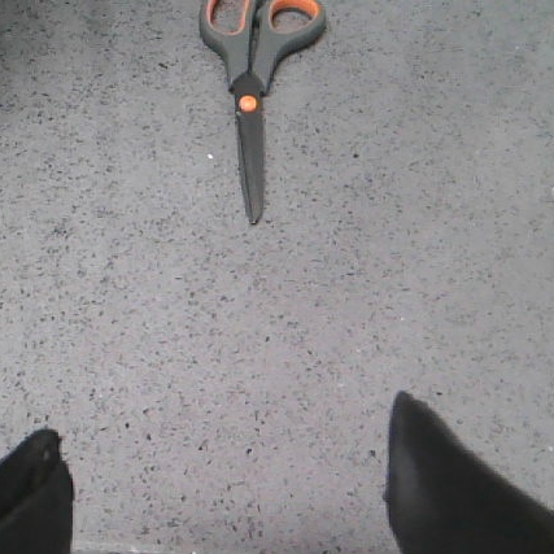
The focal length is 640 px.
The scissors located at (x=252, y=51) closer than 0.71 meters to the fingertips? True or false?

true

